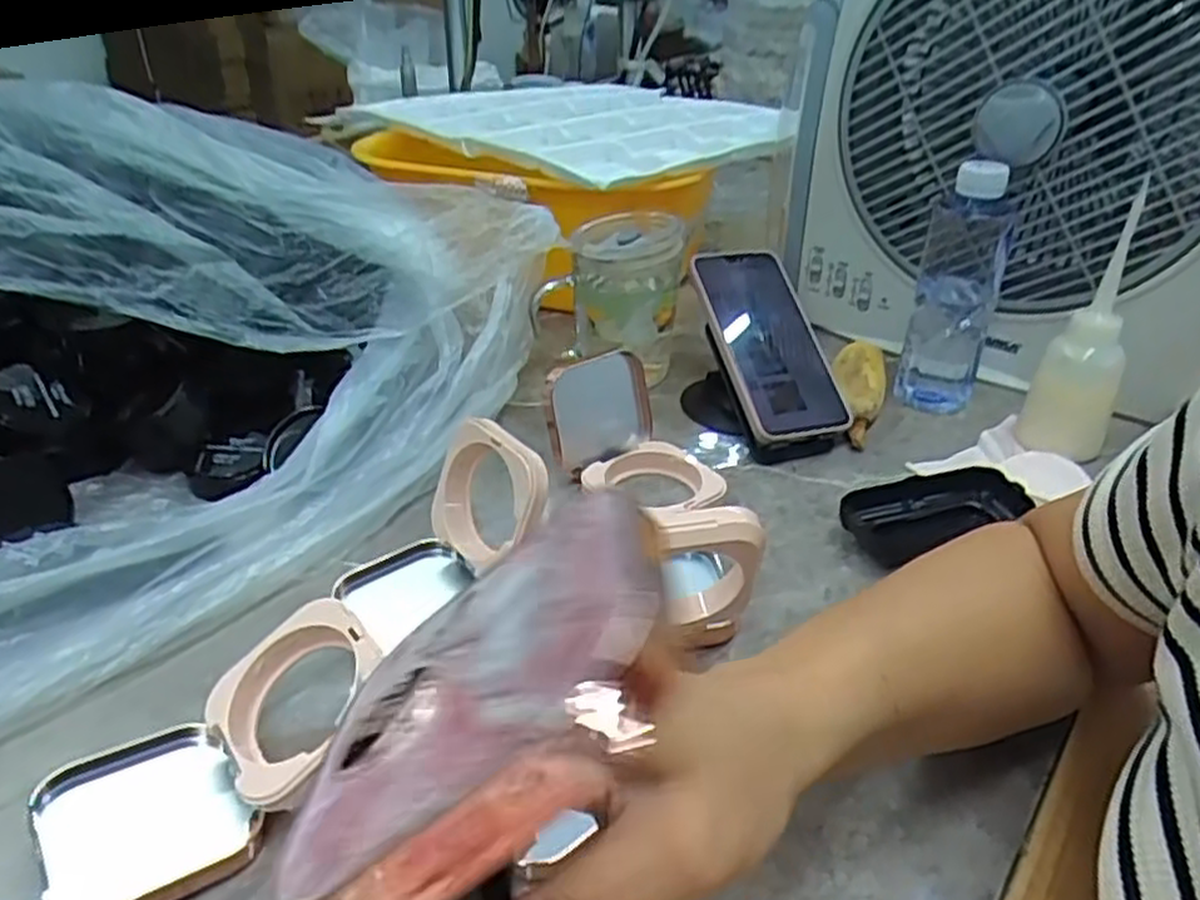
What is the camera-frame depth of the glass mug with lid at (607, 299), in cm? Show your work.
Edges: (648, 212), (649, 387)
Real span across the line of sight ≈ 13.8 cm
Span in the image = √((649 − 648)² + (387 − 212)²) = 175 px
Focal length ≈ 830 px
Depth = focal length × real span ÷ span in the image = 830 × 13.8 ÷ 175 = 65.5 cm
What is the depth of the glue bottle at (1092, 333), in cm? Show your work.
Edges: (1144, 176), (1053, 453)
Real span across the line of sight ≈ 19.2 cm
Span in the image = √((1144 − 1053)² + (453 − 176)²) = 292 px
Depth = focal length × real span ÷ span in the image = 830 × 19.2 ÷ 292 = 54.6 cm
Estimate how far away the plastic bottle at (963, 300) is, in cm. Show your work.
Edges: (986, 158), (931, 413)
Real span across the line of sight ≈ 19.4 cm
Span in the image = √((986 − 931)² + (413 − 158)²) = 261 px
Depth = focal length × real span ÷ span in the image = 830 × 19.4 ÷ 261 = 61.7 cm
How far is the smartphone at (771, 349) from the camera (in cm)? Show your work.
Edges: (722, 252), (808, 439)
Real span across the line of sight ≈ 15.0 cm
Span in the image = √((808 − 722)² + (439 − 252)²) = 206 px
Depth = focal length × real span ÷ span in the image = 830 × 15.0 ÷ 206 = 60.4 cm
